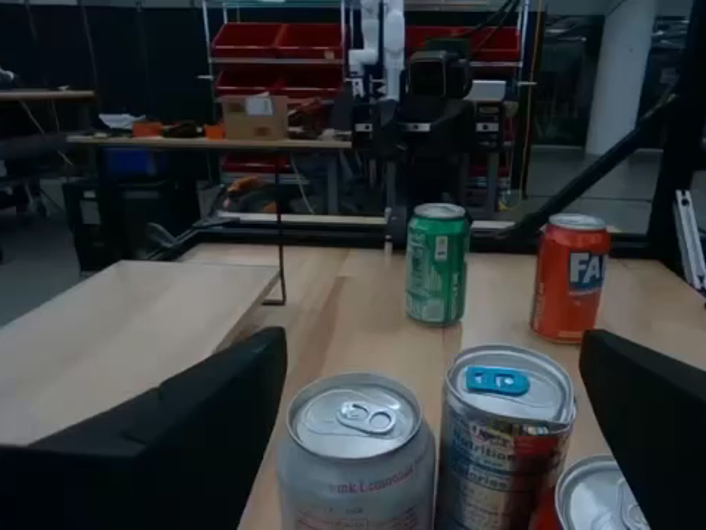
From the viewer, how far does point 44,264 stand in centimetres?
308.7

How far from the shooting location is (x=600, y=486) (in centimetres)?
17.8

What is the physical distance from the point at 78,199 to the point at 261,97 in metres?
1.204

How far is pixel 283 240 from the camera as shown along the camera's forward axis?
78.3cm

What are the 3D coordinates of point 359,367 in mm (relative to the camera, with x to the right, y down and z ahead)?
(7, 95, 443)

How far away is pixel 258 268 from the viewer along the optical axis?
0.554m

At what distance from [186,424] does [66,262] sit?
11.488 ft

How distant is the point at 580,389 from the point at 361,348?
206 mm

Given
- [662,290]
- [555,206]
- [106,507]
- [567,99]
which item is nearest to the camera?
[106,507]

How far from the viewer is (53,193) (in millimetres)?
3779

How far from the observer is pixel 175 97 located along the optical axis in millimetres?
4339

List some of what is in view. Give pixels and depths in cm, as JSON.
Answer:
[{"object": "white can", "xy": [358, 454], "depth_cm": 17.3}, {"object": "blue-tabbed can", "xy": [508, 430], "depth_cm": 17.0}]

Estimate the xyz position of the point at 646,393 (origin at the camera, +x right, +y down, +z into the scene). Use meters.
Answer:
(0.052, 0.023, 0.079)

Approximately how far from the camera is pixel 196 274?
1.778 ft

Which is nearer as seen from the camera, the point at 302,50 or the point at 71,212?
the point at 71,212

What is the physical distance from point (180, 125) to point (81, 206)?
0.731 meters

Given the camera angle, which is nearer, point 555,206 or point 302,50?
point 555,206

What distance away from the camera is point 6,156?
337.6 cm
